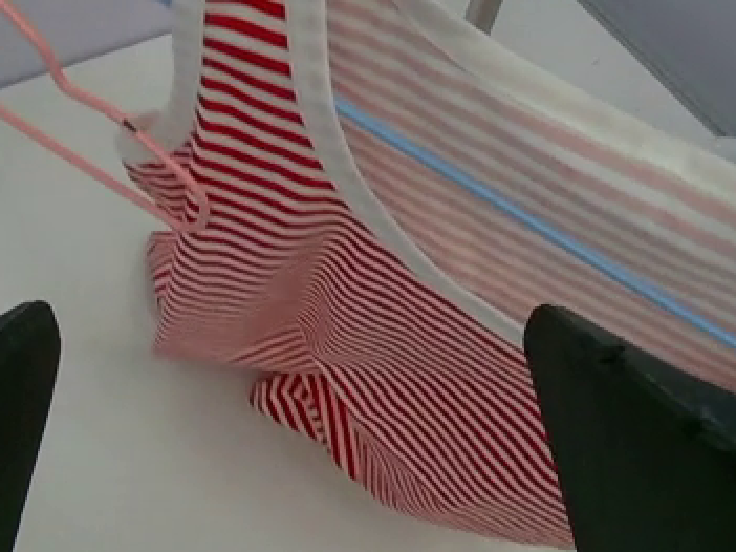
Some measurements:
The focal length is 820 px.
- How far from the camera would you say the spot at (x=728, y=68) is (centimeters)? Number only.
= 88.3
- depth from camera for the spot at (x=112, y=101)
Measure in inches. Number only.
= 28.3
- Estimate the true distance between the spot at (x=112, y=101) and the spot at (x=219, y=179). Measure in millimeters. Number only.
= 467
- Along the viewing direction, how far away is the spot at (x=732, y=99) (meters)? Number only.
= 0.895
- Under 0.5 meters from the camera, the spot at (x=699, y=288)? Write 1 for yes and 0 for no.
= 1
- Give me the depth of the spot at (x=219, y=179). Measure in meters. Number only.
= 0.303
